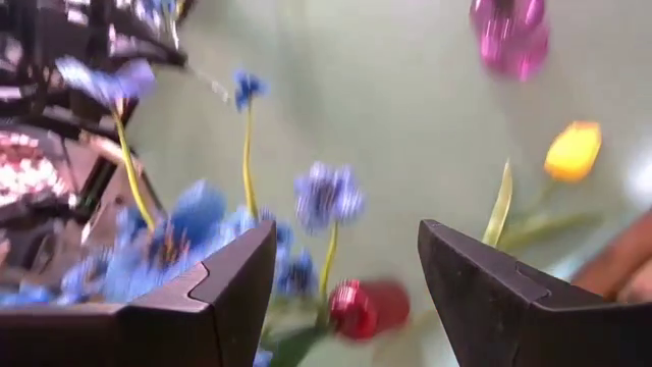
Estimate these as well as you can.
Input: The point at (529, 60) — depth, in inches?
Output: About 13.1 inches.
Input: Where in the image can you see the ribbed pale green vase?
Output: Can't see any ribbed pale green vase.
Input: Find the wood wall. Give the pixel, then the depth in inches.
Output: Can't see any wood wall.
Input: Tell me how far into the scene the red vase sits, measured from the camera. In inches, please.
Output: About 12.4 inches.
